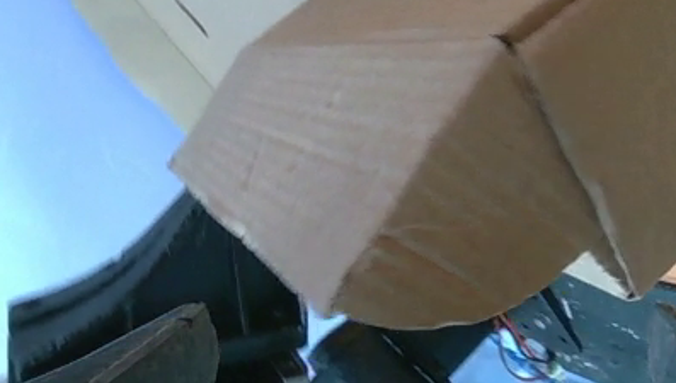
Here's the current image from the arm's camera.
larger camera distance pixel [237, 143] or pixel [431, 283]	pixel [237, 143]
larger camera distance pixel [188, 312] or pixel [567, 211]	pixel [188, 312]
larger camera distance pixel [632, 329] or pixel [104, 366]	pixel [632, 329]
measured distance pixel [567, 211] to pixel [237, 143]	0.104 m
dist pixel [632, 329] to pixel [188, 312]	0.316 m
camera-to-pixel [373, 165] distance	0.123 m
